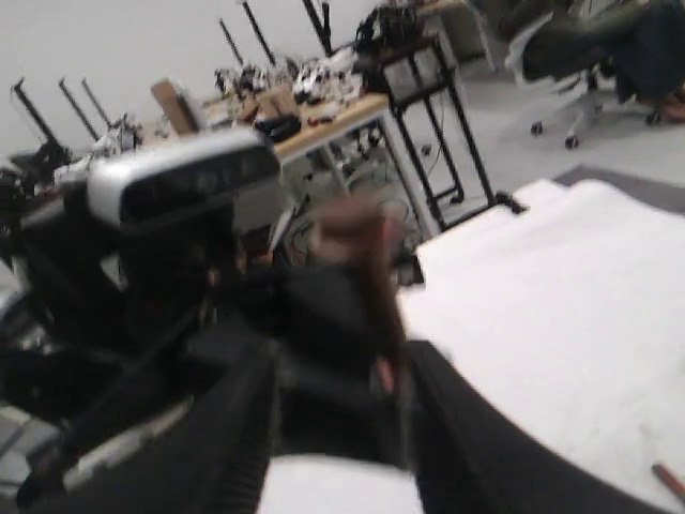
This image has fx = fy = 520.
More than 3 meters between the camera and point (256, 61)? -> Yes.
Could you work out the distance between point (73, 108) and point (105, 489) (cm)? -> My estimate is 397.9 centimeters.
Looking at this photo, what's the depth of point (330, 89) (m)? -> The camera is 1.993 meters from point (330, 89).
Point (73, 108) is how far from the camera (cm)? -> Close to 351.5 centimeters.
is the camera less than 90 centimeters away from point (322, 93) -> No.
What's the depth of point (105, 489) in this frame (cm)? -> 6.4 centimeters.
